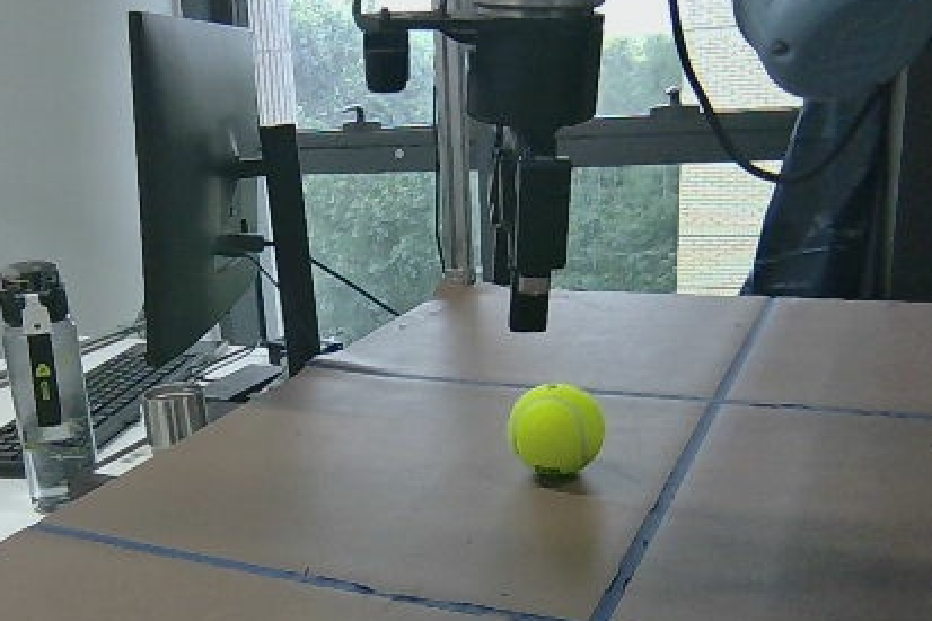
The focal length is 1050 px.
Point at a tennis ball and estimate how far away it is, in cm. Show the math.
Pixel: (556, 423)
Edge pixels: (508, 430), (603, 430)
Apparent span = 603 - 508 = 95 px
True span: about 6.6 cm
Distance from the camera = focal length * true span / apparent span = 1050 * 6.6 / 95 = 72.9 cm
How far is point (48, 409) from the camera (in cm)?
98.5
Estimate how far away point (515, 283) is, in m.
0.596
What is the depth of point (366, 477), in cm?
78.7
